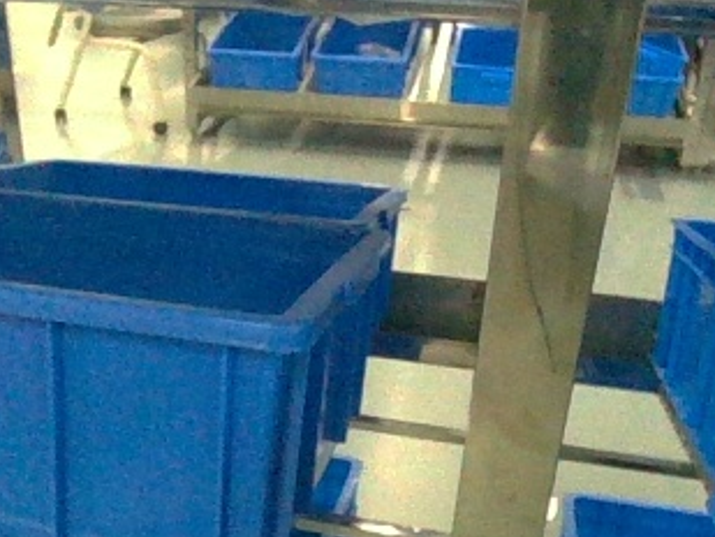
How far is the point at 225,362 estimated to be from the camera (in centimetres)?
48.4

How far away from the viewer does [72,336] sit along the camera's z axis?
1.642ft

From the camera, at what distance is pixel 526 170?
0.344m

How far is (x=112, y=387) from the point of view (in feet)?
1.652

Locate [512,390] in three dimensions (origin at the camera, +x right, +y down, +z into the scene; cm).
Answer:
(6.1, 4.9, 37.5)

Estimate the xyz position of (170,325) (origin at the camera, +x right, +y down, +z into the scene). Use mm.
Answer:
(-97, 29, 479)

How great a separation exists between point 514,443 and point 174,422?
202mm

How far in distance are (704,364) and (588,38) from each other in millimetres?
593

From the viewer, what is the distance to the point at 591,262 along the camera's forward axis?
35.2 cm

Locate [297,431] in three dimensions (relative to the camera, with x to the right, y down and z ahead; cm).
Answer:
(-3.4, 9.2, 52.2)

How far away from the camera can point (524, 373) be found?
0.372m

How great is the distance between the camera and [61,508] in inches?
20.62

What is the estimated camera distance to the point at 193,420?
498 millimetres

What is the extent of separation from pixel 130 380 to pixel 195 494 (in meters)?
0.073

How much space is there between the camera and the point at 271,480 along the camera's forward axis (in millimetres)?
509

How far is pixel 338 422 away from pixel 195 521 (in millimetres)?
234
